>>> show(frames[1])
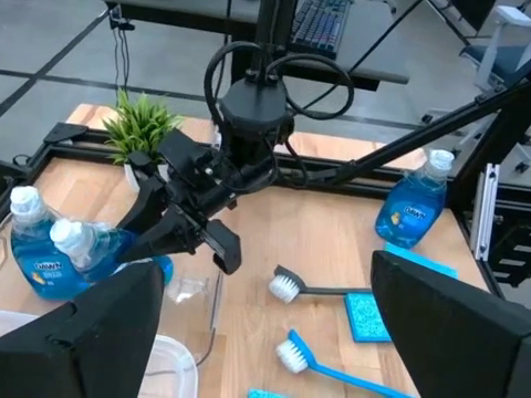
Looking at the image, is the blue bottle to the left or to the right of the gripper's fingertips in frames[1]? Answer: left
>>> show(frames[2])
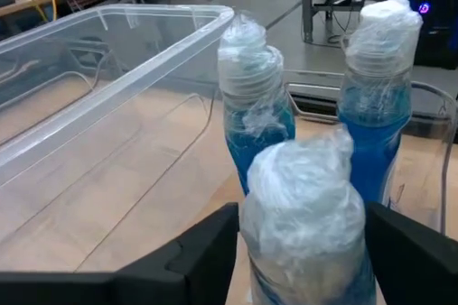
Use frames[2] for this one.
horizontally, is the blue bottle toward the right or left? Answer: right
